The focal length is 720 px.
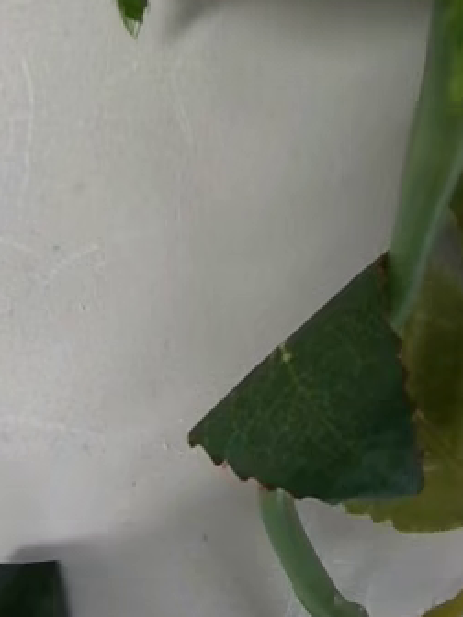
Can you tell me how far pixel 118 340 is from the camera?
0.10 m

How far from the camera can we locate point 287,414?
0.07 metres

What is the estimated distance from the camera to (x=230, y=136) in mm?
90

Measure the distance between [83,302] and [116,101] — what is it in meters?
0.03

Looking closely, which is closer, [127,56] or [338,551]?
[127,56]

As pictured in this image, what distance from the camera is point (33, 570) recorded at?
109mm

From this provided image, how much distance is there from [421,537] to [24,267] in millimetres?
73

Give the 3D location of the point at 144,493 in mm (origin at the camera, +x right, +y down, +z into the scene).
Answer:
(-12, 26, 108)

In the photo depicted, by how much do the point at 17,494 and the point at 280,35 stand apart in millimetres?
72

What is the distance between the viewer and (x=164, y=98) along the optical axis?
0.287 feet

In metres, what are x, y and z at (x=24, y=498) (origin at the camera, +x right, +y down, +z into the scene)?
(-0.028, 0.026, 0.107)

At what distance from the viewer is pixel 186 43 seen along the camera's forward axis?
8.5 cm

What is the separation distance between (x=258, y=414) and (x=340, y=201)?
0.112 feet

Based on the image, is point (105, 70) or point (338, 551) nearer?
point (105, 70)

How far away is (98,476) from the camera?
0.11 meters

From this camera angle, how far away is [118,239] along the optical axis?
9.4 cm

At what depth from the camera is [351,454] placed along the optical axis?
0.07 meters

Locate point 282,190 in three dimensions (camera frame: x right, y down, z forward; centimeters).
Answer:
(0.7, -1.6, 9.3)

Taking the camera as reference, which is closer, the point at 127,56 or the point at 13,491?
the point at 127,56

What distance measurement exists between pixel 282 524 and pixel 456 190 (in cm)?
5.1
